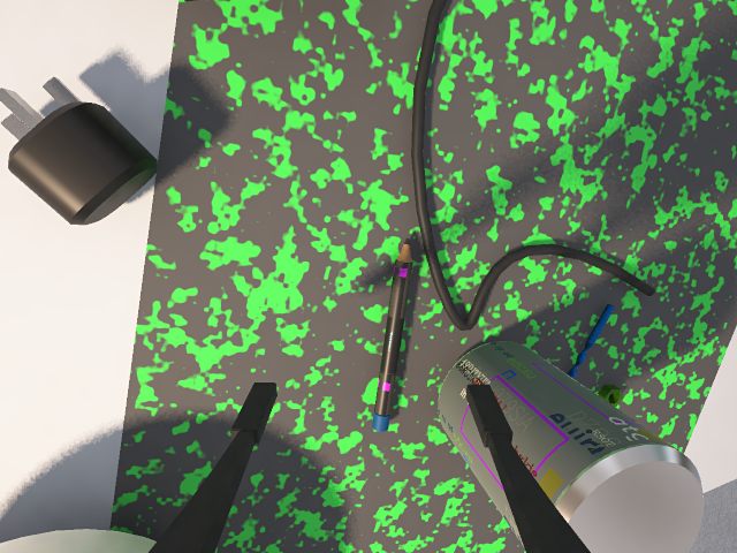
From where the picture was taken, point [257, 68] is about one hundred ninety-three millimetres away.
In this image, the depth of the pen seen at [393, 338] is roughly two hundred thirty millimetres.
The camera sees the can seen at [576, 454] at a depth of one hundred sixty millimetres.
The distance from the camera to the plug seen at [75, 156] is one hundred fifty-two millimetres.
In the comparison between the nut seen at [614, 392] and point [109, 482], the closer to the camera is point [109, 482].
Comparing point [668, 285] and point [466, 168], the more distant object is point [668, 285].
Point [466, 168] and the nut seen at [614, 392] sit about one hundred eighty-seven millimetres from each other.
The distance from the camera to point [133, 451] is two hundred twenty-two millimetres.
